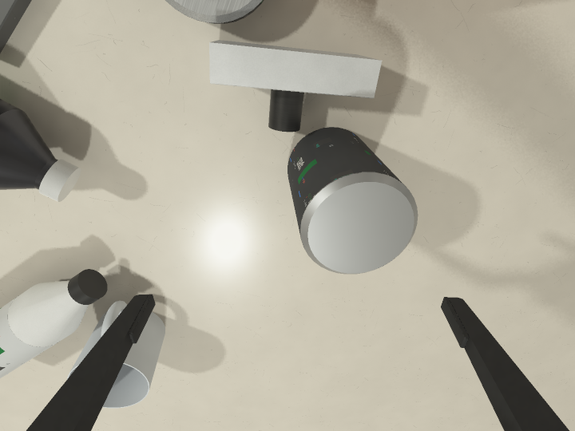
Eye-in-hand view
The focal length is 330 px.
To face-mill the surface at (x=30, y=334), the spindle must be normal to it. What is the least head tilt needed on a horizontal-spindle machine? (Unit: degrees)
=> 86
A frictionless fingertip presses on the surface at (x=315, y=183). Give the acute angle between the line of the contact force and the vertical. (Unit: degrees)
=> 90
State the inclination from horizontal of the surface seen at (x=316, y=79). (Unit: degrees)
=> 0
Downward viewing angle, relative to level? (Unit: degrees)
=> 60
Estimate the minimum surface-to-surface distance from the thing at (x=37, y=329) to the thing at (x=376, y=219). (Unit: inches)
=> 7.9
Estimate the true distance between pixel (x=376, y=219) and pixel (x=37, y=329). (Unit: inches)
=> 12.0
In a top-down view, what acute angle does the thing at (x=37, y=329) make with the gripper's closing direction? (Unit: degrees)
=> 33
